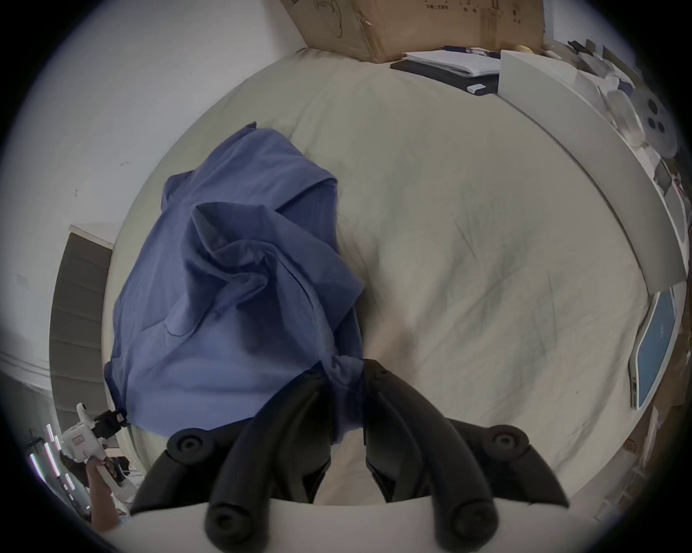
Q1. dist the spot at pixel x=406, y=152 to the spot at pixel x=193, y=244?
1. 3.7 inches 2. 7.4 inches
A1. 2.

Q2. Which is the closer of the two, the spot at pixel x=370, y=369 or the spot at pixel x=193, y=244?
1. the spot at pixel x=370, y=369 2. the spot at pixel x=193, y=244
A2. 1.

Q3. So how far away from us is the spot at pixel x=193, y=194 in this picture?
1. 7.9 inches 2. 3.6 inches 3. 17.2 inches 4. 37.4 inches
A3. 1.

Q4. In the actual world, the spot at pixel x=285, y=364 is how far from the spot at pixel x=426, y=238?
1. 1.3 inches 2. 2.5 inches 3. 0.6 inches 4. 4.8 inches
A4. 4.

